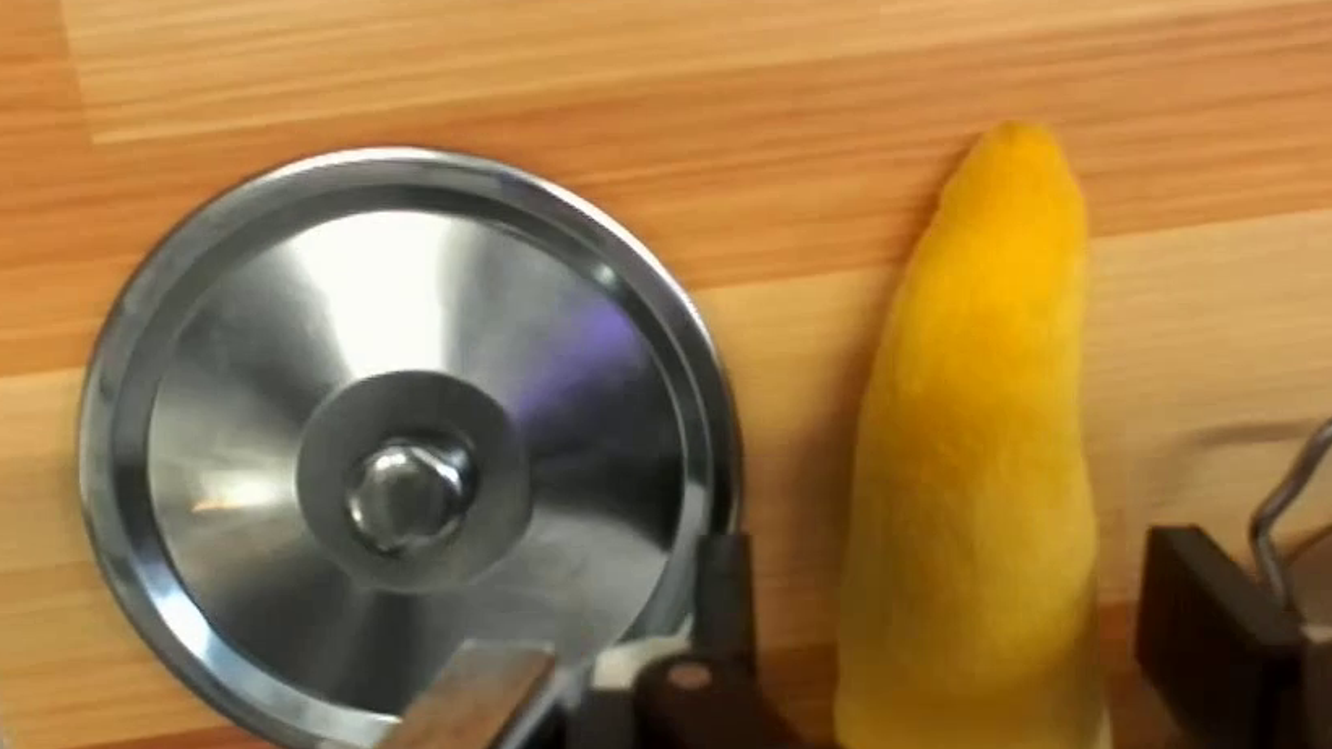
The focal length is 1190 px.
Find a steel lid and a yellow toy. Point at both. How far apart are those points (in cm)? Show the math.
Steel lid: pixel (258, 375), depth ≈ 18.2 cm
Yellow toy: pixel (983, 438), depth ≈ 16.4 cm
Difference across the image ≈ 10.8 cm
Depth difference = 18.2 − 16.4 = 1.8 cm
Distance = √(difference across the image² + depth difference²) = √(10.8² + 1.8²) = 10.9 cm
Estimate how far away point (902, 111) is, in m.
0.18
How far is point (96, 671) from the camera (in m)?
0.20
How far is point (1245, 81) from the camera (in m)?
0.18
